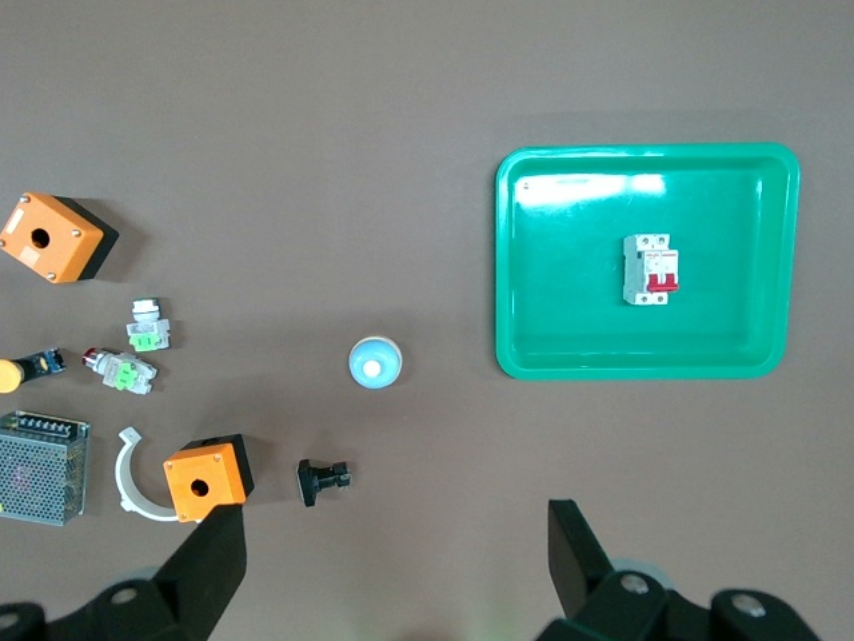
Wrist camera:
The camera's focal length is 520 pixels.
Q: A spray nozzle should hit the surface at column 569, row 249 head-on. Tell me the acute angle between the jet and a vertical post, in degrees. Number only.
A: 0
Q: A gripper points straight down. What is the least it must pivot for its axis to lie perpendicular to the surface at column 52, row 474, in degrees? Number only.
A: 1
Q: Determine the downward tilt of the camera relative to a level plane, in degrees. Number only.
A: 81
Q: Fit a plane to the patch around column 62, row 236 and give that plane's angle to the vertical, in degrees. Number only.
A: 86
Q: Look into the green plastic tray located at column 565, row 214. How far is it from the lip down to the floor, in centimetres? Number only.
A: 2.9
